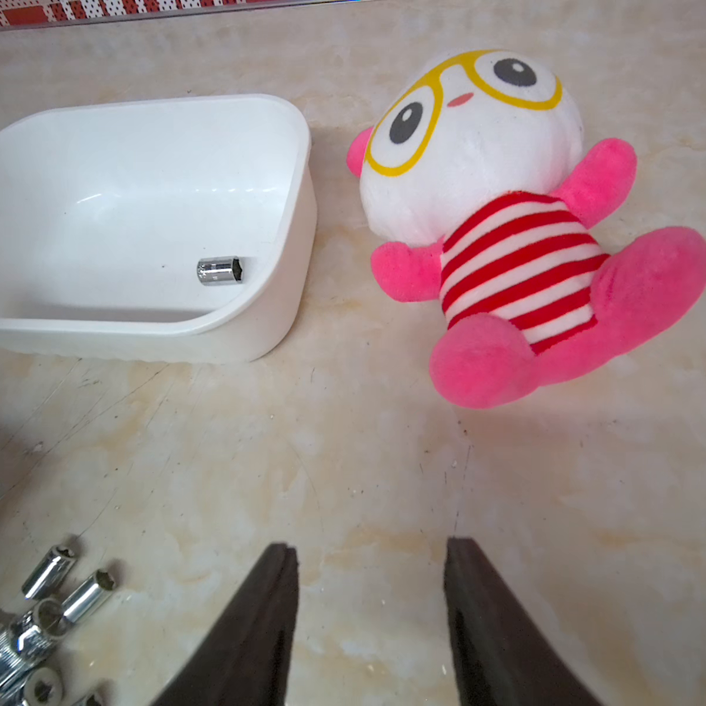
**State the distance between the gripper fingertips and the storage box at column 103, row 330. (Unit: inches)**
It's 6.8 in.

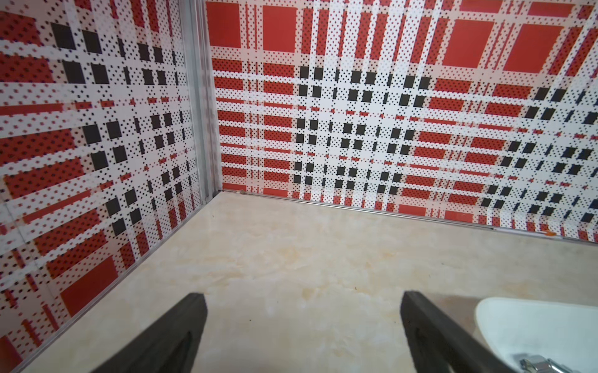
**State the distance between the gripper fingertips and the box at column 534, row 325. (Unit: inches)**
It's 11.6 in.

